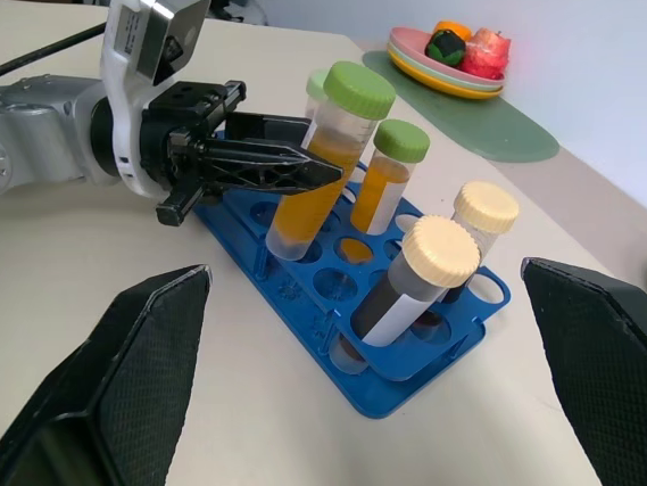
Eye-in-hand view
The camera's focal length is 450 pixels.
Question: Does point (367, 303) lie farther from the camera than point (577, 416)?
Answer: yes

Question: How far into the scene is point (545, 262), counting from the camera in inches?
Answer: about 3.5 inches

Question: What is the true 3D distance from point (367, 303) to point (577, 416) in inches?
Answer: about 6.4 inches

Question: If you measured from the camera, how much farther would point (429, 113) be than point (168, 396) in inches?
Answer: about 21.8 inches

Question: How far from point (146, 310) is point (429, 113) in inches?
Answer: about 24.3 inches

